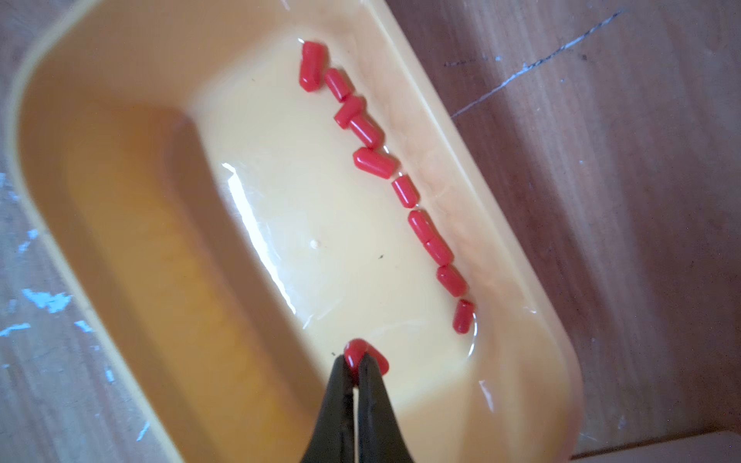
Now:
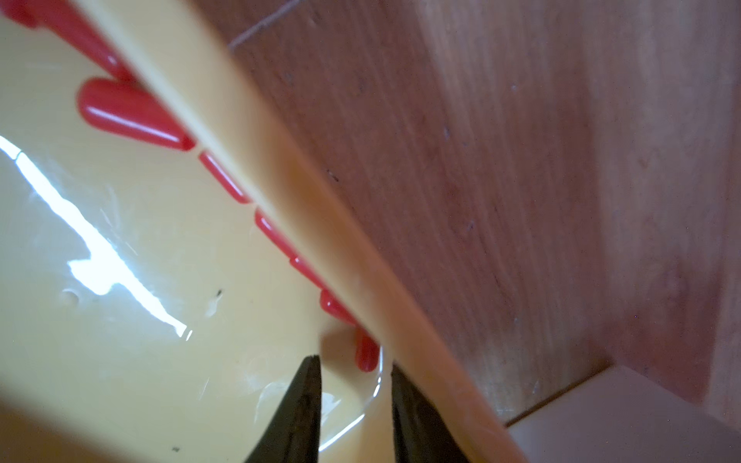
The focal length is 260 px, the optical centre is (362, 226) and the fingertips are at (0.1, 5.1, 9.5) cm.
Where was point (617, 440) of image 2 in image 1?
out of view
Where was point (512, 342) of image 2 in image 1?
[591, 361]
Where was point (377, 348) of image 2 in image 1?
[469, 316]
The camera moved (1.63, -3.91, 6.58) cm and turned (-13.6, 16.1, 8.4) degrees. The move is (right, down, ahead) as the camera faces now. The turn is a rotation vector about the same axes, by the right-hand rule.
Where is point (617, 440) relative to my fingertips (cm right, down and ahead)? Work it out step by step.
Match in image 1: out of view, so can't triangulate
Estimated depth ≈ 12.5 cm
Right of the camera ≈ 12.3 cm
Down from the camera ≈ 9.6 cm
From the fingertips = (right, down, depth) - fingertips = (12.3, 9.6, 12.5) - (0.1, 5.1, 9.5) = (12.2, 4.5, 3.0) cm
If I closed now, would that point be between the fingertips? no
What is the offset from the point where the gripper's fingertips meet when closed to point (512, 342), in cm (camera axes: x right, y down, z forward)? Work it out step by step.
Match in image 1: (591, 361)
Lens distortion: small
Corrected for the turn = (591, 361) rotated by (13.6, -16.1, -8.4) degrees = (484, 253)
Disparity in y = 253 - 342 = -89 px
Pixels from centre = 253 - 226 = 27 px
Depth = (focal length * move down - pixels from centre * move ahead) / disparity = (260 * (-3.91) - 27 * 6.58) / (-89) = (-1016.6 - 177.66) / (-89) = -1194.26 / (-89) = 13.4 cm
Right of the camera ≈ 7.7 cm
Down from the camera ≈ 5.6 cm
From the fingertips = (right, down, depth) - fingertips = (7.7, 5.6, 13.4) - (0.1, 5.1, 9.5) = (7.6, 0.5, 3.9) cm
If I closed now, would that point be between the fingertips? no
